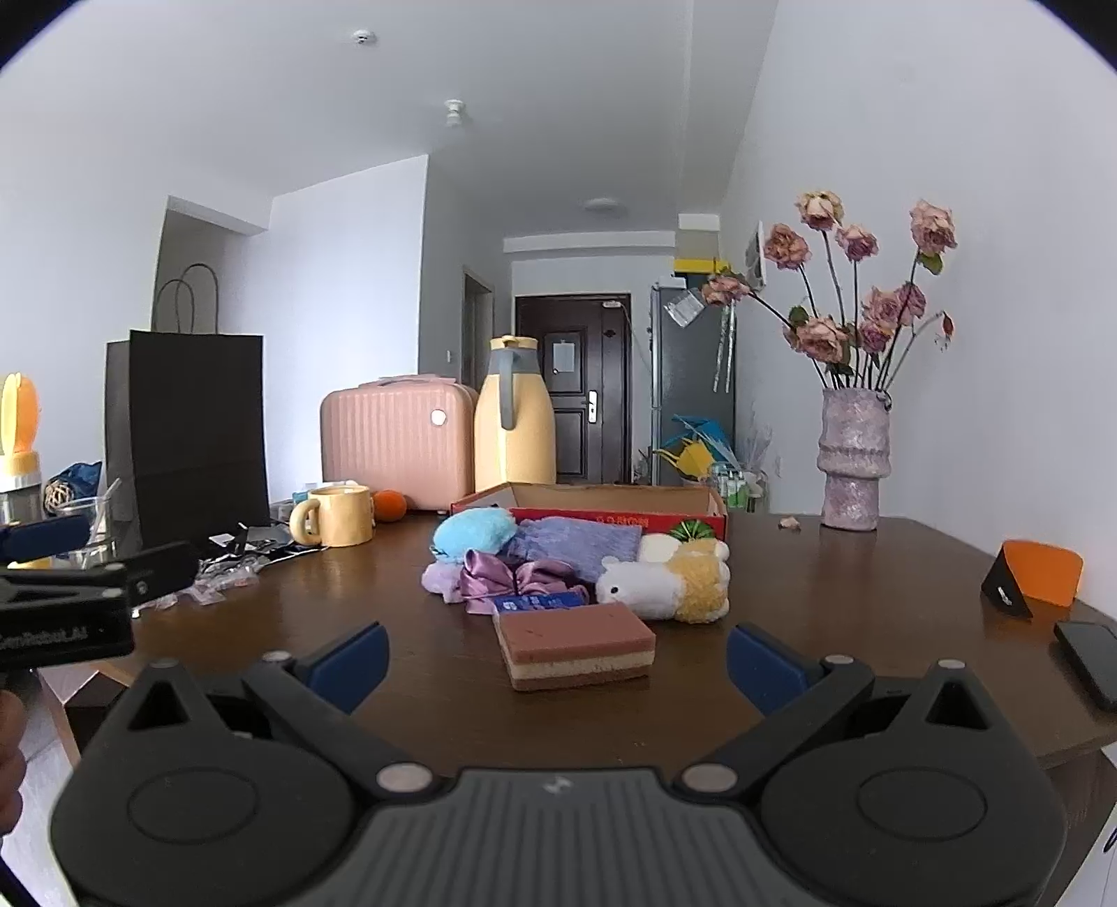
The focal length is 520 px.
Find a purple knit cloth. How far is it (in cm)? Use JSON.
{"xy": [578, 544], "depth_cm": 52.3}
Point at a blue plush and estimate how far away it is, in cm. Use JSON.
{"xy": [472, 532], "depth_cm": 50.3}
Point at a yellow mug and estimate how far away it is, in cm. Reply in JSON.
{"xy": [334, 515], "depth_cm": 68.9}
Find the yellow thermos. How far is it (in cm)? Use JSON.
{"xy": [512, 418], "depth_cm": 81.5}
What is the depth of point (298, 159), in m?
2.58
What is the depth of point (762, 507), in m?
2.36
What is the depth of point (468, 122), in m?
2.46
